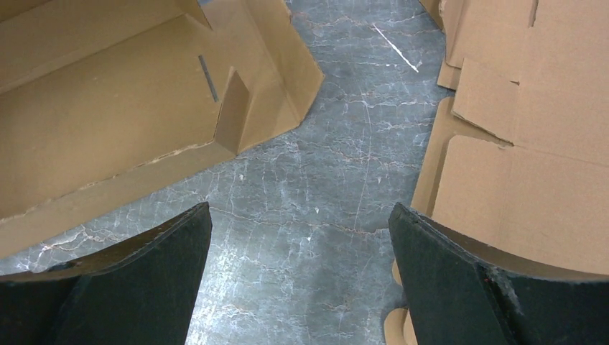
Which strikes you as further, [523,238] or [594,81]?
[594,81]

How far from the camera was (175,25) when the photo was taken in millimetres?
328

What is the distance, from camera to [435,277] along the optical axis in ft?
0.319

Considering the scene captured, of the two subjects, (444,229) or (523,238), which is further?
(523,238)

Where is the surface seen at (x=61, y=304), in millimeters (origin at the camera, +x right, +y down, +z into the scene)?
(-45, 24, 57)

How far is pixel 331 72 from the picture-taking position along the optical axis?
0.294m

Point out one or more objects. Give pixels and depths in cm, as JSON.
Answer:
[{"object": "box", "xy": [108, 122], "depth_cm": 30.4}]

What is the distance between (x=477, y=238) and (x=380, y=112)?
0.419 feet

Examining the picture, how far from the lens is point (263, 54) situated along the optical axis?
1.005 ft

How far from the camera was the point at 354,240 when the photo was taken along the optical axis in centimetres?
24.8

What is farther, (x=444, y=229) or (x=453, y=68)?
(x=453, y=68)

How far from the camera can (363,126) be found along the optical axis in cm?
27.5

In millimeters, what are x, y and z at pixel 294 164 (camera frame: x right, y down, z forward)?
(-7, -8, 272)

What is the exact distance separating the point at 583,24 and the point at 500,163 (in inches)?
6.22

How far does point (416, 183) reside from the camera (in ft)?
0.836

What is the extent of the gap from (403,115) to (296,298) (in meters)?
0.179

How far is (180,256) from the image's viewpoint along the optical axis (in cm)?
11.0

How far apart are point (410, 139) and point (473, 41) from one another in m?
0.109
